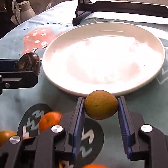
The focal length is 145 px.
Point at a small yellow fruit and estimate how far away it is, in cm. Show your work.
Location: (101, 105)
Opposite edges: (84, 105), (118, 105)
Apparent span = 118 − 84 = 34 px
Real span ≈ 2.7 cm
Depth = focal length × real span ÷ apparent span = 145 × 2.7 ÷ 34 = 11.5 cm
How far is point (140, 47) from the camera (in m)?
0.329
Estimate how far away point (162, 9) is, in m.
0.408
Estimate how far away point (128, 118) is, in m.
0.089
